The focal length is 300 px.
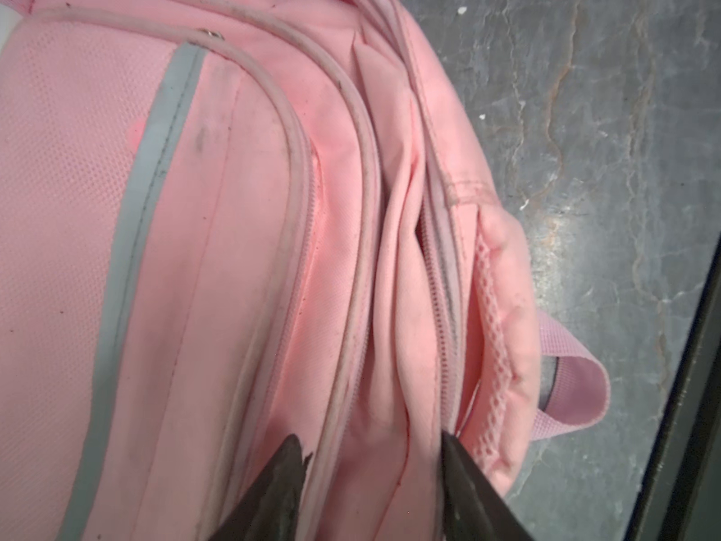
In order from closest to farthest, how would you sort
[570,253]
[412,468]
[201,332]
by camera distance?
[412,468] < [201,332] < [570,253]

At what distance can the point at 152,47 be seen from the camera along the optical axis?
122mm

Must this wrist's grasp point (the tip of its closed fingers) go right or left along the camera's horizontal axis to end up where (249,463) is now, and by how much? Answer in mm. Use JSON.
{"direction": "left", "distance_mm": 41}

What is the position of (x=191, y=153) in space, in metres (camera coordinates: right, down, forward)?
(-0.064, -0.042, 0.118)

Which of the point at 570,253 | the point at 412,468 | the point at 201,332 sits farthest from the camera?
the point at 570,253

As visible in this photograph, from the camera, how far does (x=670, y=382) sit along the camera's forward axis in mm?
141

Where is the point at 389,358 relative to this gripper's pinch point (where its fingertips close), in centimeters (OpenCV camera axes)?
(0.7, -2.6, 0.4)

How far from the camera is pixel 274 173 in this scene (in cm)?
10.8

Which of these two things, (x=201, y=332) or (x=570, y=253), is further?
(x=570, y=253)

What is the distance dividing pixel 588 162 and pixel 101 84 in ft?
0.721

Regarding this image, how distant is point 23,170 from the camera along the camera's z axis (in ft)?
0.394

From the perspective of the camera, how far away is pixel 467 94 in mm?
163

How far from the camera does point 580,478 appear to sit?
143 mm

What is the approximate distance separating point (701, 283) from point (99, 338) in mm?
272

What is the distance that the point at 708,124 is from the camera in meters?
0.146

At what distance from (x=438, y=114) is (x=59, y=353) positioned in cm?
16.6

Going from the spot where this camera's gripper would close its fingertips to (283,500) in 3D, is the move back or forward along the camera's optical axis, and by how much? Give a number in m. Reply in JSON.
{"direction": "back", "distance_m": 0.021}

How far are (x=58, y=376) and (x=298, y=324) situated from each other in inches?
3.99

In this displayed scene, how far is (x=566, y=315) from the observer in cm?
14.9

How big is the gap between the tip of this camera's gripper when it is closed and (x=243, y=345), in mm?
54

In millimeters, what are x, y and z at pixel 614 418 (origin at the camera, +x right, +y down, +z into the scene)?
(126, 68, 143)

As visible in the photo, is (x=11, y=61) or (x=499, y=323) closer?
(x=499, y=323)

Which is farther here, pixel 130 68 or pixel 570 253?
pixel 570 253

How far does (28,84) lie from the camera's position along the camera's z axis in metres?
0.121

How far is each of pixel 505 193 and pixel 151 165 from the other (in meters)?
0.161

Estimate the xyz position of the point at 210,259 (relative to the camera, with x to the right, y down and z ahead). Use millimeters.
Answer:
(-55, -4, 113)

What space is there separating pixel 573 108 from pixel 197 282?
196 mm
